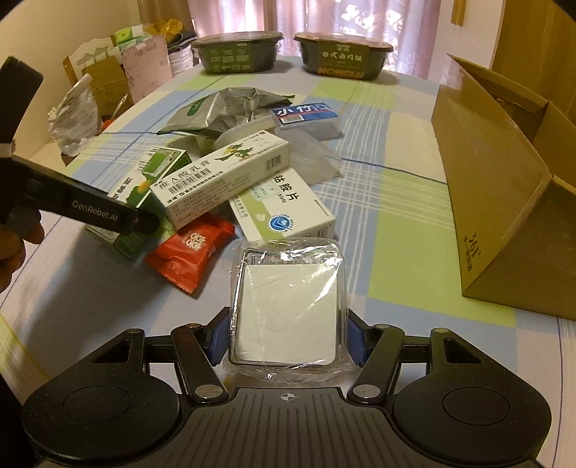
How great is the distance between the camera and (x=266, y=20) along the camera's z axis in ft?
3.20

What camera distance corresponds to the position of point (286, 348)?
11.5 centimetres

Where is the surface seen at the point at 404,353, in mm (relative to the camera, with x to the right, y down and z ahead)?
(41, 34, 81)

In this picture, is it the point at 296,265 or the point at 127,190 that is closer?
the point at 296,265

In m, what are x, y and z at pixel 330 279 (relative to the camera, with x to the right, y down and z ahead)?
(0.022, 0.013, 0.129)

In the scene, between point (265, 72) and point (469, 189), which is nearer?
point (469, 189)

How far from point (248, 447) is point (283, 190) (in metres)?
0.20

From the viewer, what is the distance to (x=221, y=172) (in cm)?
20.0

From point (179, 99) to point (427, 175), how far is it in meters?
0.43

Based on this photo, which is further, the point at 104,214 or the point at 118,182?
the point at 118,182

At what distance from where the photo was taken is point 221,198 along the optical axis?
0.20 metres

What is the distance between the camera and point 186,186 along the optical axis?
0.632 ft

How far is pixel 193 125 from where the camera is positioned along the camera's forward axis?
24.5 cm

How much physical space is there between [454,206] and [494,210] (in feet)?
0.28

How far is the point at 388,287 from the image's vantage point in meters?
0.19

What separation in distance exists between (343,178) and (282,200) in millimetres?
88

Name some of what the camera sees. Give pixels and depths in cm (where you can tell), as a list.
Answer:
- green dragon [223, 172]: 19.9 cm
- clear plastic pack [288, 306]
- red sachet [190, 252]: 19.1 cm
- brown cardboard box [504, 215]: 13.9 cm
- tablet box [284, 208]: 20.5 cm

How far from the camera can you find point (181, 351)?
0.08m
